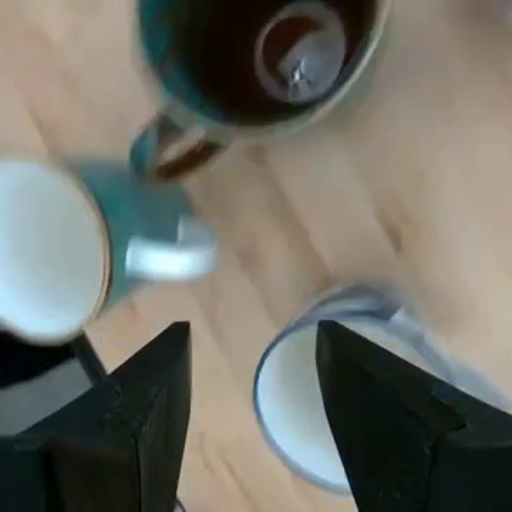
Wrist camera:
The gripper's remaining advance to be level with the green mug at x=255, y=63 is 8.0 in.
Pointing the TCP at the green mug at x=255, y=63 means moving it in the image up.
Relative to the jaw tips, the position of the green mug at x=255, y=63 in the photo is higher.
